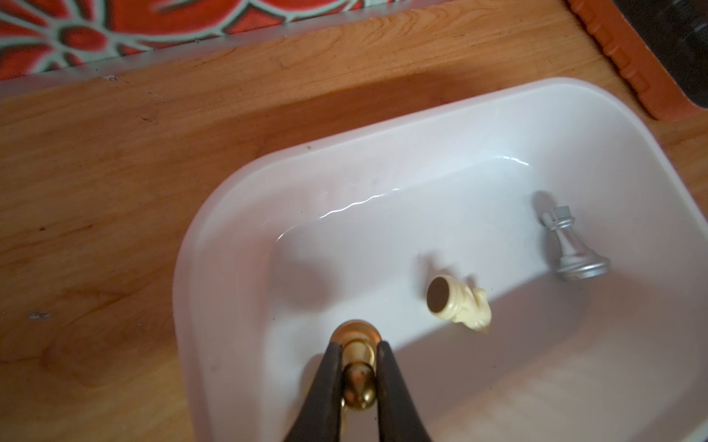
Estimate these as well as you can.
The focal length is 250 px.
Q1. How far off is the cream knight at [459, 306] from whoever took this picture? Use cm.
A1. It's roughly 14.4 cm from the lens.

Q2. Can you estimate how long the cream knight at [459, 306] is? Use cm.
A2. Somewhere around 4.4 cm.

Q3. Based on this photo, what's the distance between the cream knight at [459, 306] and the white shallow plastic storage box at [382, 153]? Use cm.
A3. Roughly 9.3 cm in a straight line.

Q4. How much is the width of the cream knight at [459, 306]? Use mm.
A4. I'd say 23 mm.

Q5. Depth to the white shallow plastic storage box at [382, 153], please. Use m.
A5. Looks like 0.130 m.

